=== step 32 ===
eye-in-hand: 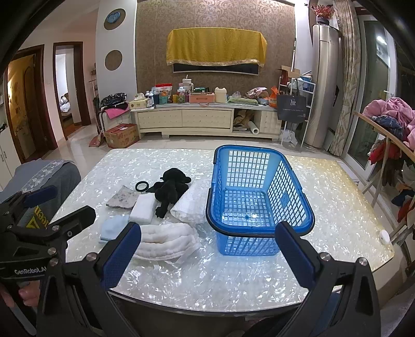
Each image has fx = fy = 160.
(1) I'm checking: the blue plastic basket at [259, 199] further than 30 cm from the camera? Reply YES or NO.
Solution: YES.
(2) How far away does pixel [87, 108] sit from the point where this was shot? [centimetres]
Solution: 247.3 cm.
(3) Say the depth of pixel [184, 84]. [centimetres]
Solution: 157.3 cm.
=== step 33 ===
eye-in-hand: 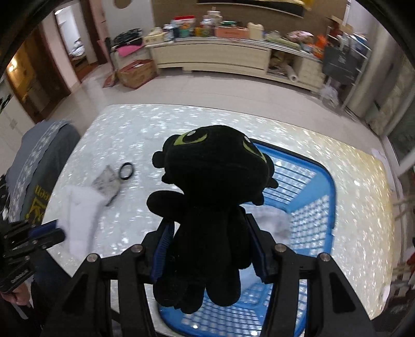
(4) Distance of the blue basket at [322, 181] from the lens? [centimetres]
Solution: 19.7 cm.
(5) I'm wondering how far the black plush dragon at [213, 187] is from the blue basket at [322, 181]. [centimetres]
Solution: 20.7 cm.
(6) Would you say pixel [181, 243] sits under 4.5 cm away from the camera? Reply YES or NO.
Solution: NO.
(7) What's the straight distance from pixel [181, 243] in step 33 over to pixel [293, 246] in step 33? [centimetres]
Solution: 23.3 cm.
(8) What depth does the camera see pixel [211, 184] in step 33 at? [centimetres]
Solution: 8.1 cm.
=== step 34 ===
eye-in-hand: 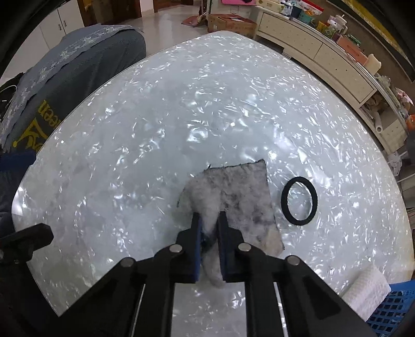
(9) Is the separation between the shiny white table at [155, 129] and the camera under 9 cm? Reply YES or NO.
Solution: NO.
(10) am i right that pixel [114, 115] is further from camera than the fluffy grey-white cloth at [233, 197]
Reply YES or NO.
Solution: YES.
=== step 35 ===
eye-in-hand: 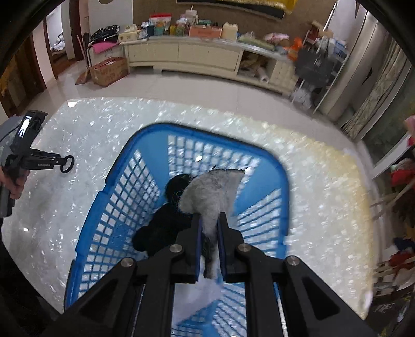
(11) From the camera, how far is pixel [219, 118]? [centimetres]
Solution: 38.1 cm.
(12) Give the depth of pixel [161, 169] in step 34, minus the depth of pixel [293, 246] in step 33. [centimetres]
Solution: -9.5 cm.
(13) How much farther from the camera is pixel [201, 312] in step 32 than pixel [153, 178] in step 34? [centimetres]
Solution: 7.5 cm.
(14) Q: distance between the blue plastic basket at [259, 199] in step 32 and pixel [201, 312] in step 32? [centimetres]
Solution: 32.5 cm.
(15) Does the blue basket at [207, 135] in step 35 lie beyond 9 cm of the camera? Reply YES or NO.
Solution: YES.
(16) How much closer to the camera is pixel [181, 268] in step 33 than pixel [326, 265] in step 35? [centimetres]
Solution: 13.9 cm.
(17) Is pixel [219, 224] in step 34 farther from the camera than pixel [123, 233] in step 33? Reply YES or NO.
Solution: NO.
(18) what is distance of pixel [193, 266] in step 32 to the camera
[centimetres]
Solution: 28.2 cm.
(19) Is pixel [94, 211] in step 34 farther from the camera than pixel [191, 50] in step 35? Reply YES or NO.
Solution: NO.
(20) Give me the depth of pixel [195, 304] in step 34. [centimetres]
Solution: 10.0 cm.
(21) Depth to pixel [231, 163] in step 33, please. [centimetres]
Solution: 7.6 cm.
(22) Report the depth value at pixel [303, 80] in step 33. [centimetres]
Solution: 112.4 cm.
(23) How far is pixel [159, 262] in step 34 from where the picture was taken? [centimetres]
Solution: 6.4 cm.
